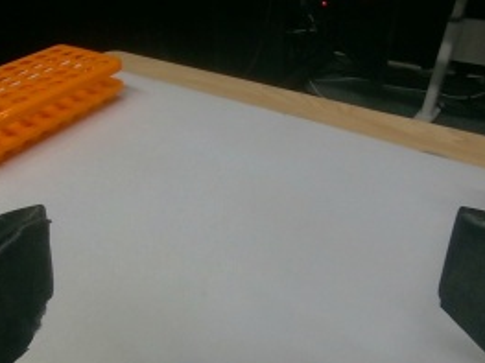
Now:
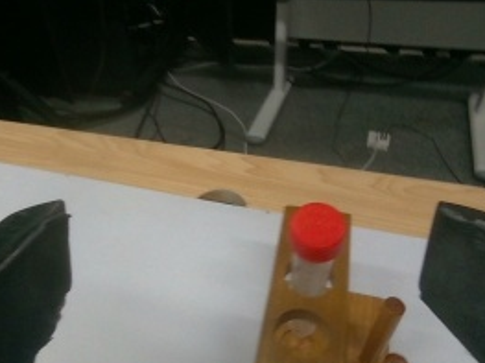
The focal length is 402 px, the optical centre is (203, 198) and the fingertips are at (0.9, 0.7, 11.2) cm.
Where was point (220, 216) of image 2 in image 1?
[443, 168]
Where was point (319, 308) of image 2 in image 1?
out of view
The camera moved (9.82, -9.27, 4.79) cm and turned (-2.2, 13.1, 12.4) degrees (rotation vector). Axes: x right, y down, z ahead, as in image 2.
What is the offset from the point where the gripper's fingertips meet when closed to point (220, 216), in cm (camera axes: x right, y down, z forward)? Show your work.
Same point in image 1: (443, 168)
Lens distortion: small
With the camera's turn undone = (443, 168) rotated by (2.2, -13.1, -12.4) degrees = (321, 119)
Parallax in x = 321 - 220 = 101 px
Pixels from centre = 321 - 203 = 118 px
Depth = (focal length * move right - pixels from centre * move ahead) / parallax = (402 * 9.82 - 118 * 4.79) / 101 = (3947.64 - 565.22) / 101 = 3382.42 / 101 = 33.5 cm
Right of the camera = (x - centre x) * depth / focal length = (220 - 203) * 33.5 / 402 = 1.4 cm
Down from the camera = (y - centre y) * depth / focal length = (216 - 198) * 33.5 / 402 = 1.5 cm
Offset = (right, down, depth) - fingertips = (1.4, 1.5, 33.5) - (0.9, 0.7, 11.2) = (0.5, 0.8, 22.3) cm
Between the fingers? no
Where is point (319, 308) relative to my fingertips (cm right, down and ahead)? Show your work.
Same point in image 1: out of view, so can't triangulate
Depth by eye ~ 17.2 cm
Right of the camera = (x - centre x) * depth / focal length = (319 - 203) * 17.2 / 402 = 5.0 cm
Down from the camera = (y - centre y) * depth / focal length = (308 - 198) * 17.2 / 402 = 4.7 cm
Offset = (right, down, depth) - fingertips = (5.0, 4.7, 17.2) - (0.9, 0.7, 11.2) = (4.1, 4.0, 6.0) cm
Between the fingers? no
